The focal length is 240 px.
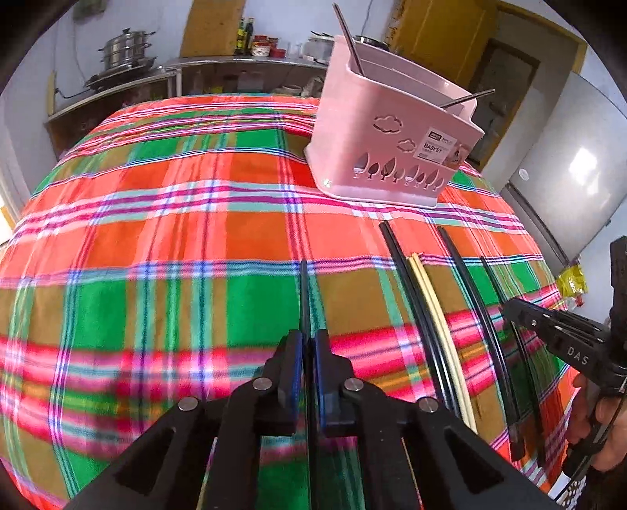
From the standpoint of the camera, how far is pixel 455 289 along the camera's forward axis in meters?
0.176

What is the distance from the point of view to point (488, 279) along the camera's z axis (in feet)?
0.644

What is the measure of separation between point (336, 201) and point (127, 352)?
0.191m

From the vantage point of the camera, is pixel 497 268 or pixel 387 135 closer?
pixel 387 135

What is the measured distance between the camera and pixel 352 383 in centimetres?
8.0

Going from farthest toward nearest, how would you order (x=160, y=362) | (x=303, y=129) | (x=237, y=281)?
(x=303, y=129)
(x=237, y=281)
(x=160, y=362)

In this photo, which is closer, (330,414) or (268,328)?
(330,414)

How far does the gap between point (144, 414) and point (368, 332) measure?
135 mm

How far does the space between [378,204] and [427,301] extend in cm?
10.8

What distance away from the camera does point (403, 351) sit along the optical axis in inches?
5.39

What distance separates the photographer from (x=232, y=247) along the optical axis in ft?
0.494

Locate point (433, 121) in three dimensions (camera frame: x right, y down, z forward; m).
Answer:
(0.100, -0.125, 0.149)

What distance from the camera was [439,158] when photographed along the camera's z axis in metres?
0.187

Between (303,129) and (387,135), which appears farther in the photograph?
(303,129)

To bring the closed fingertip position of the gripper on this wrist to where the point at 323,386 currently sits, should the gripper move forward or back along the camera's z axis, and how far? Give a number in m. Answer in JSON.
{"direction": "back", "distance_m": 0.050}

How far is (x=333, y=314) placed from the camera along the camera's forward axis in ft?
0.465

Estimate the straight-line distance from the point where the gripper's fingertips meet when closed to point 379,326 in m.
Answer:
0.045

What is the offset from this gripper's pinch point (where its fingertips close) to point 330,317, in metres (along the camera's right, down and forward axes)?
(0.012, -0.010, 0.009)

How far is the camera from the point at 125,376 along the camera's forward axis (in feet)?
0.300

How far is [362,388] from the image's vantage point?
7.7 centimetres

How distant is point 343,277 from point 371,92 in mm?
133

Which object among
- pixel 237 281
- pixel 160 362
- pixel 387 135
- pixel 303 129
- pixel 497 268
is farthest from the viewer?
pixel 303 129

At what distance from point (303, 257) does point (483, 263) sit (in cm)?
19.4

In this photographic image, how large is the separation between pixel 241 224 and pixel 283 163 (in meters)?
0.092

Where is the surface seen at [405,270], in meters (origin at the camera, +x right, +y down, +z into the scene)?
(0.071, -0.003, 0.172)

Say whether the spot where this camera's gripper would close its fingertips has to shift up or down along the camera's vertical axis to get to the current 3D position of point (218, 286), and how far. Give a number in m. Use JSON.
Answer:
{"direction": "up", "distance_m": 0.027}

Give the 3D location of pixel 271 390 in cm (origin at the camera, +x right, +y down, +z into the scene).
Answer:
(-1.4, 4.1, 7.7)
